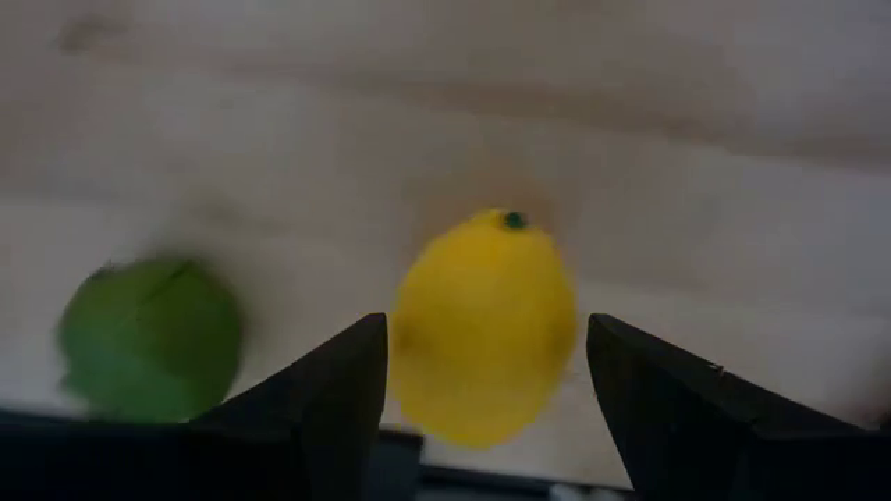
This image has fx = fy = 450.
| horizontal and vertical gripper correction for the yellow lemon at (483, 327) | Left: 0.003m; up: 0.003m |
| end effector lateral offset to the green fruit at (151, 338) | Left: 0.093m |
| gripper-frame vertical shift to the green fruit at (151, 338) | Down: 0.010m |
